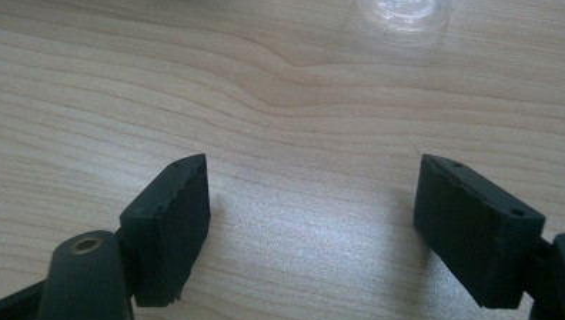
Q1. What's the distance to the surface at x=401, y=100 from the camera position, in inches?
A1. 5 in

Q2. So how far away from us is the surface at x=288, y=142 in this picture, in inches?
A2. 5 in

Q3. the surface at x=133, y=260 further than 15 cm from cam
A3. No

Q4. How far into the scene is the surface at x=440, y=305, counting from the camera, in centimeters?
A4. 9 cm

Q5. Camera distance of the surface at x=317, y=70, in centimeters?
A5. 14 cm

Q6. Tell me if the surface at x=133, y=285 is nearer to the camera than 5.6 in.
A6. Yes

